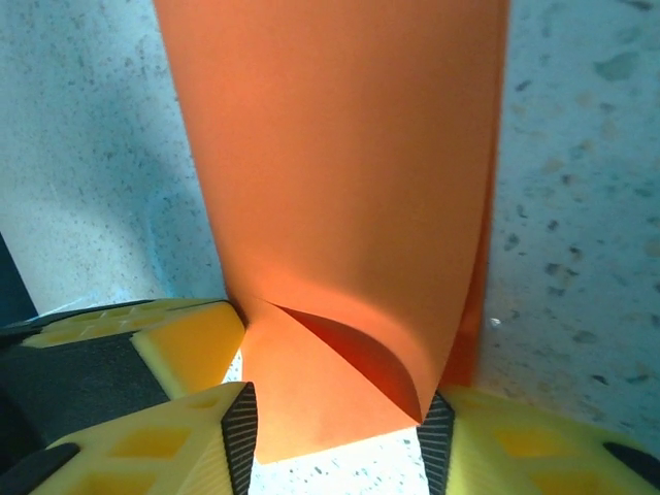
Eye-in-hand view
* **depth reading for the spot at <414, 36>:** 7.0 cm
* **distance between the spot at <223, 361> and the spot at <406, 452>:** 6.4 cm
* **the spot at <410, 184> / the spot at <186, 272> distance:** 12.2 cm
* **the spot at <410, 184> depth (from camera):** 8.1 cm
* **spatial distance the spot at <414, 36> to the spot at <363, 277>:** 5.2 cm
